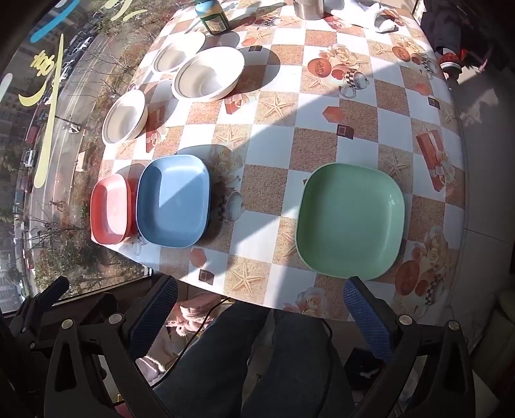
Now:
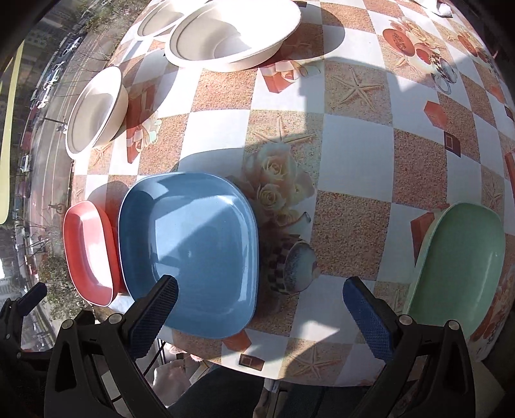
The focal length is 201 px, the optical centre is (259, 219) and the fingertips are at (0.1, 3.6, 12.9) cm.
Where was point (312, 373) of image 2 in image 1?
[245, 287]
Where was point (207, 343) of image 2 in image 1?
[180, 263]
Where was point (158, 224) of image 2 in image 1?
[162, 186]
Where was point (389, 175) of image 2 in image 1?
[288, 153]
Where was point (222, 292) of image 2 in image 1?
[191, 221]
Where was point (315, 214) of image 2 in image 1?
[243, 176]
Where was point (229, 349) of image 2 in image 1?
[193, 266]
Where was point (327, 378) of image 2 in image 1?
[257, 295]
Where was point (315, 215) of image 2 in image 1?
[243, 177]
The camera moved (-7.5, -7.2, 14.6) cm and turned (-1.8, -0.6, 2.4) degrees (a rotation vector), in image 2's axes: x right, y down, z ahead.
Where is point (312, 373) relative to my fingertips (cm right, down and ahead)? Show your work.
In image 1: (245, 287)
Lens distortion: too large to triangulate
Depth by eye ≈ 17.2 cm
Right of the camera ≈ 6.1 cm
Down from the camera ≈ 17.6 cm
Offset = (right, down, depth) - fingertips = (6.1, 17.6, 17.2) - (0.1, 3.6, 12.9) = (6.0, 14.0, 4.3) cm
Is that point where the fingertips would close? no
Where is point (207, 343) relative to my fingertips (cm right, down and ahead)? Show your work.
In image 1: (180, 263)
Lens distortion: too large to triangulate
Depth by eye ≈ 20.3 cm
Right of the camera ≈ -6.3 cm
Down from the camera ≈ 15.0 cm
Offset = (right, down, depth) - fingertips = (-6.3, 15.0, 20.3) - (0.1, 3.6, 12.9) = (-6.4, 11.4, 7.4) cm
Is that point where the fingertips would close? no
